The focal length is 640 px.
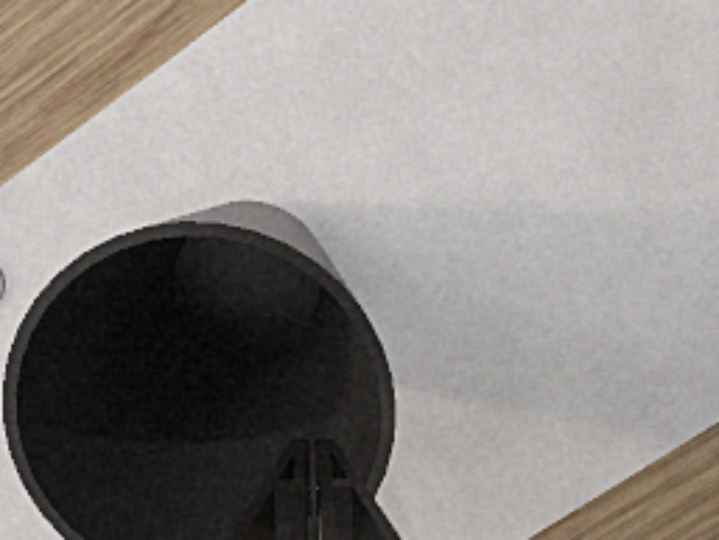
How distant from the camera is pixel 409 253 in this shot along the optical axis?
0.236 m

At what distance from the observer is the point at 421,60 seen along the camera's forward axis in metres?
0.217

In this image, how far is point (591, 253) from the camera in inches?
9.47

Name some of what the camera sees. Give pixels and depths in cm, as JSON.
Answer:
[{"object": "cup", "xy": [188, 387], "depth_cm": 20.9}]

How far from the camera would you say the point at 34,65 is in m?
0.209

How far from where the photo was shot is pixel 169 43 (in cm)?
21.1

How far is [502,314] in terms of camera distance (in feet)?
0.803

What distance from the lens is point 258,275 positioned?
23.1 centimetres

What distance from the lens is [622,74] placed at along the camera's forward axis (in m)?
0.223
